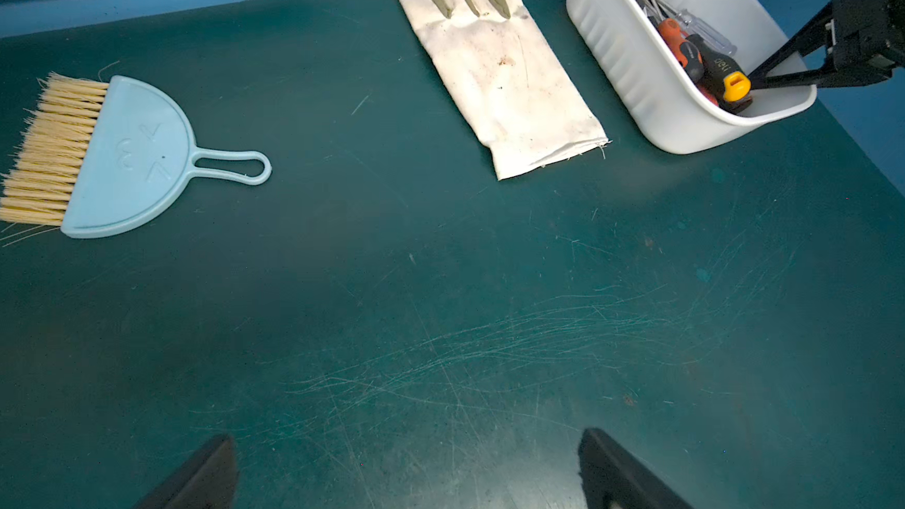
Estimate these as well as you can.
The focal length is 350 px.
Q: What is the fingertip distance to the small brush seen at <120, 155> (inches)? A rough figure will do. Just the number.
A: 10
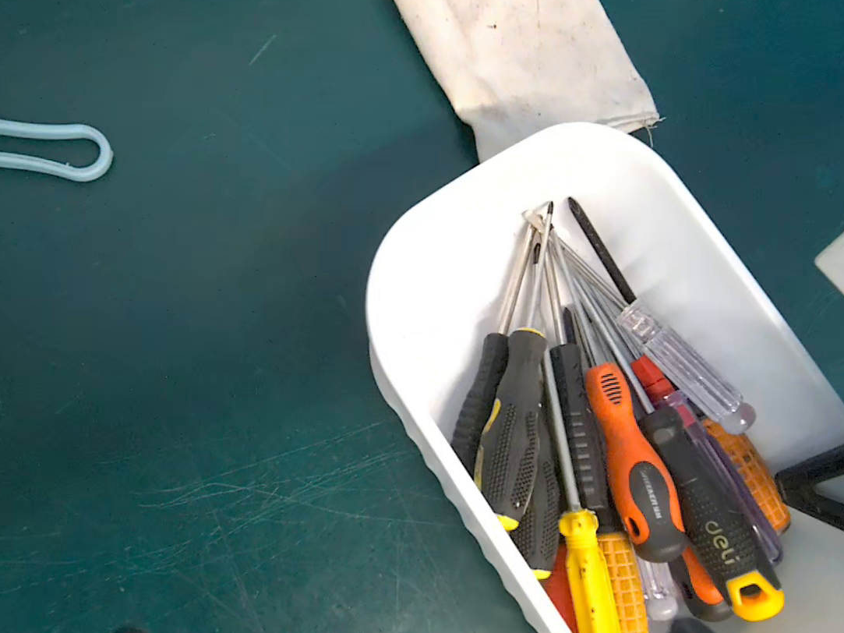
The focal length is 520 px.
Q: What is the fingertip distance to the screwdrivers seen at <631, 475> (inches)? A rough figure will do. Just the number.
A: 7
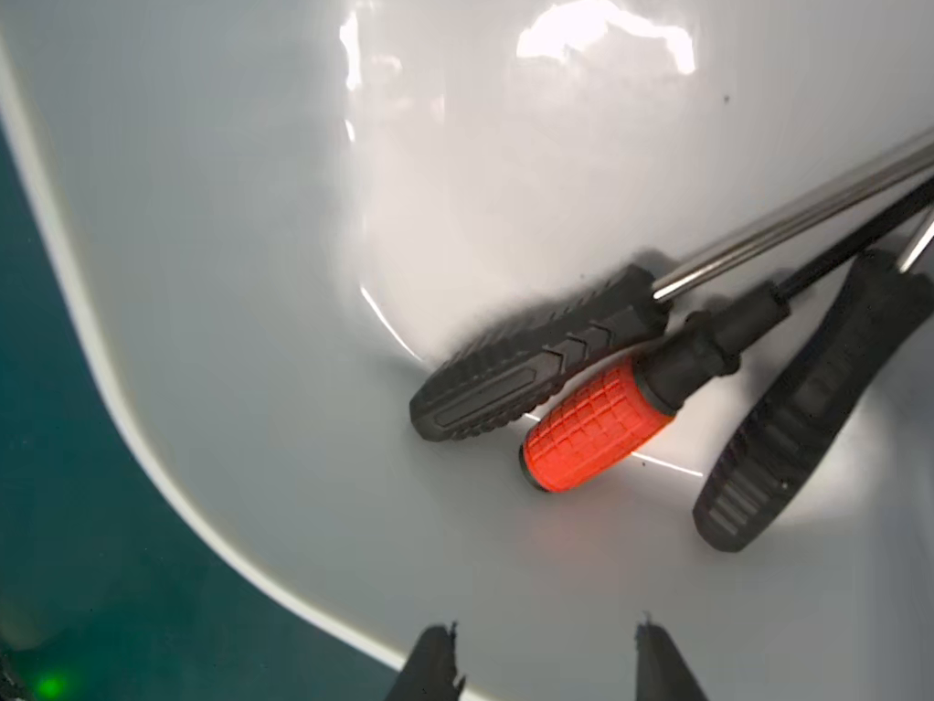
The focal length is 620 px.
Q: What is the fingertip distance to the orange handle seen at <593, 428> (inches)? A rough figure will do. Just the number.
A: 2
